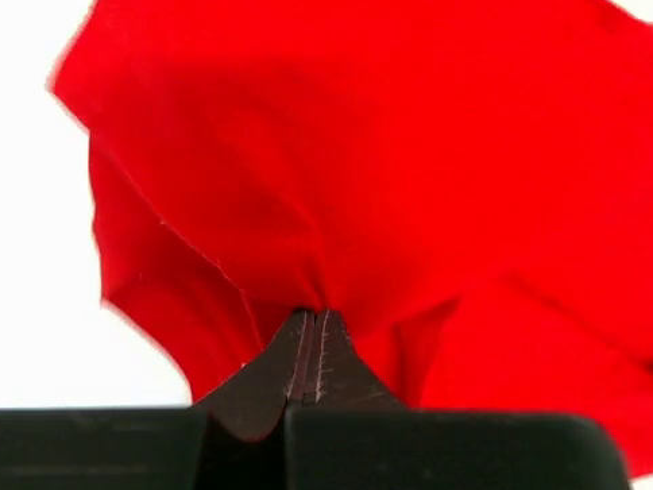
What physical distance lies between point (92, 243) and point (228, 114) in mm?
74

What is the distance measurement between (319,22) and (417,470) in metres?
0.168

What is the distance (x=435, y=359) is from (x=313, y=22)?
150 millimetres

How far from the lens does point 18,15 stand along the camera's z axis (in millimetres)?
166

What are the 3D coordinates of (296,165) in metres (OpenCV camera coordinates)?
(-0.011, -0.028, 0.191)

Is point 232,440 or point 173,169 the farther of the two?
point 173,169

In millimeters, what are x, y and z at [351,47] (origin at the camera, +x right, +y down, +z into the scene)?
(8, -66, 180)

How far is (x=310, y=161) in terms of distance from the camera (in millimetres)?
192

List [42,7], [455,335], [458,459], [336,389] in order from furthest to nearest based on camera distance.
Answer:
[455,335]
[42,7]
[336,389]
[458,459]

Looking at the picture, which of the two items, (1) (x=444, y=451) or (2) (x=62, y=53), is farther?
(2) (x=62, y=53)

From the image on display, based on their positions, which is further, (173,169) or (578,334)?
(578,334)

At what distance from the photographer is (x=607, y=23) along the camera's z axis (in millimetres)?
186

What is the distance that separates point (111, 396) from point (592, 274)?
22.3 centimetres

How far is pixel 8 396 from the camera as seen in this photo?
0.229 meters

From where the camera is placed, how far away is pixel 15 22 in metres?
0.167

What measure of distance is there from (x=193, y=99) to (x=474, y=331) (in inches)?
6.06

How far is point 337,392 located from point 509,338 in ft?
0.584

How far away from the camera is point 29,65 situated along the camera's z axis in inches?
6.79

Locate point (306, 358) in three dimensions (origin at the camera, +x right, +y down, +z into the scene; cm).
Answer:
(-0.4, 2.3, 10.5)

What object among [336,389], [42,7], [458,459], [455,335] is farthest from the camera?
[455,335]

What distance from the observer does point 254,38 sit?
0.175 meters

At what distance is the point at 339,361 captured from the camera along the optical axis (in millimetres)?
102

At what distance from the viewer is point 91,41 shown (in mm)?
170
